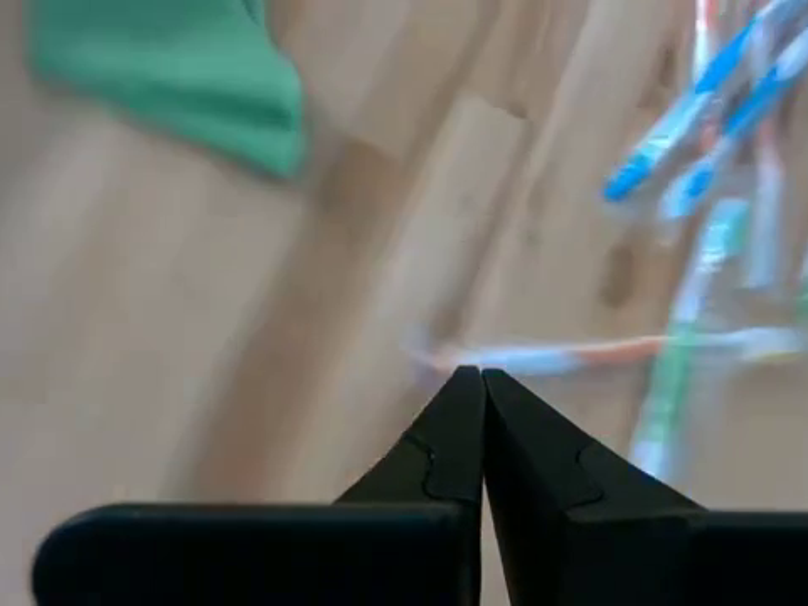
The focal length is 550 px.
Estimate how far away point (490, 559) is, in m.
0.231
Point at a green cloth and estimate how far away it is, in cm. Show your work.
Pixel: (177, 59)
Edge pixels: (76, 88), (302, 88)
Size in the image = 302 - 76 = 226 px
Real size: about 9.8 cm
Distance from the camera = focal length * real size / size in the image = 550 * 9.8 / 226 = 23.8 cm
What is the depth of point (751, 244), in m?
0.286
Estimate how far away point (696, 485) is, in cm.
25.5
